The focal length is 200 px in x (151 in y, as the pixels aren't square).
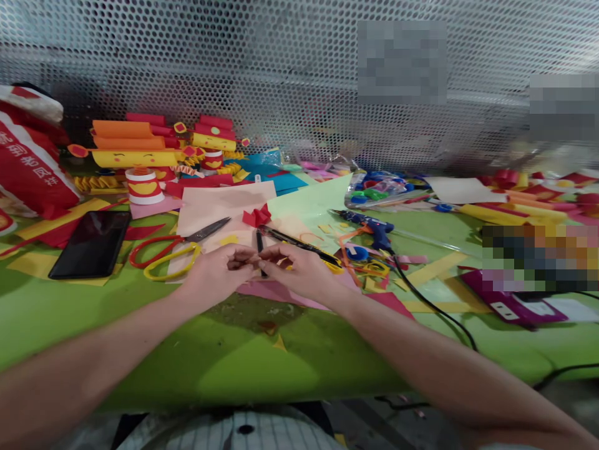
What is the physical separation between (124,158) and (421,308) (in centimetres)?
57.1

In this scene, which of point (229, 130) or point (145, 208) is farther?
point (229, 130)

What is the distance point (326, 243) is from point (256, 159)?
1.212 ft

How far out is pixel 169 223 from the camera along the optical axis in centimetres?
32.1

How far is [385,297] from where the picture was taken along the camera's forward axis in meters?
0.350

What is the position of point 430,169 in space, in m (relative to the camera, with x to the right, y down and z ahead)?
(0.416, -0.249, 0.852)

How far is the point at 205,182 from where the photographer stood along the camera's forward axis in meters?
0.444

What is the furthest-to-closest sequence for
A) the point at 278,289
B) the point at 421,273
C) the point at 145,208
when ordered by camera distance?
the point at 421,273, the point at 145,208, the point at 278,289

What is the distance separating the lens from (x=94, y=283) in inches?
7.67

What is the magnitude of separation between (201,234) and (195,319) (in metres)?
0.176

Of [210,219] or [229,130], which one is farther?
[229,130]

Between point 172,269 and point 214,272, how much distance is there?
11.3cm

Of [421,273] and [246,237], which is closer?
[246,237]

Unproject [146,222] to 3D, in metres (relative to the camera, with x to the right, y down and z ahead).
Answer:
(-0.285, -0.007, 0.305)

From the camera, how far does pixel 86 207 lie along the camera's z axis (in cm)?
26.8

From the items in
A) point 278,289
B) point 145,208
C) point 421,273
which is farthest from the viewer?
point 421,273

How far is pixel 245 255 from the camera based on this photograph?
251 mm

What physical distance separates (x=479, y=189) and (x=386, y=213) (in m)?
0.371

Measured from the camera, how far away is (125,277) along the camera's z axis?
21.8cm

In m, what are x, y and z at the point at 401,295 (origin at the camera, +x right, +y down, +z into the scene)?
(0.148, 0.144, 0.367)

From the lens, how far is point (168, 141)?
324mm

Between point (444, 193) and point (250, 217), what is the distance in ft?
2.025

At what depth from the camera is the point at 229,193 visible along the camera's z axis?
16.66 inches
